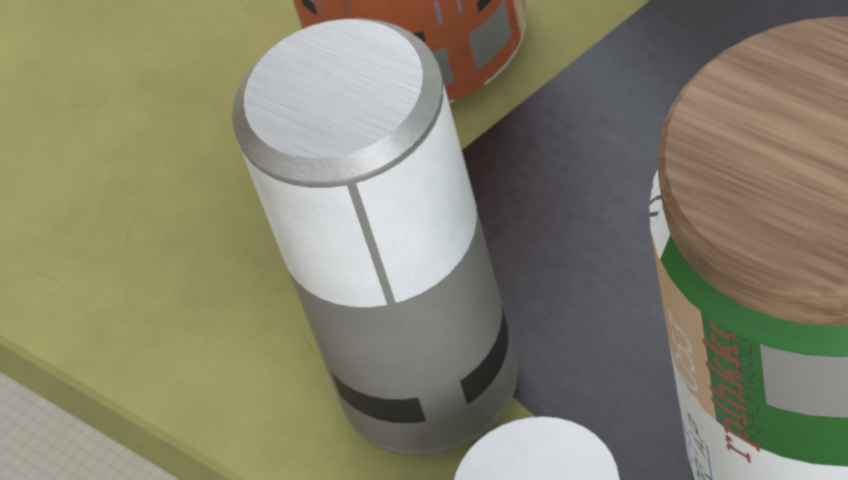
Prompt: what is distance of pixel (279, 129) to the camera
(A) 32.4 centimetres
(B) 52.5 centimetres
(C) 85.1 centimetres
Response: (B)

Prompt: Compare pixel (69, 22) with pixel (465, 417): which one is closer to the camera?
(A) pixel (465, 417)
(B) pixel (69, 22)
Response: (A)

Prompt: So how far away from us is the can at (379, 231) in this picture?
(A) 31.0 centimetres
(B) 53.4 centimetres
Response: (B)

